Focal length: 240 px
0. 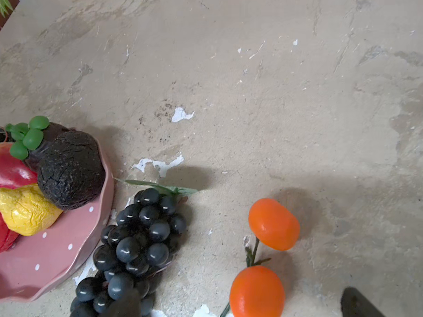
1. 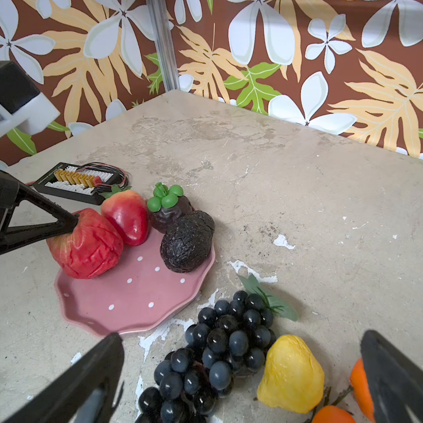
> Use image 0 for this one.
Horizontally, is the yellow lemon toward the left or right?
left
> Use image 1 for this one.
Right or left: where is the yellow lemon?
right
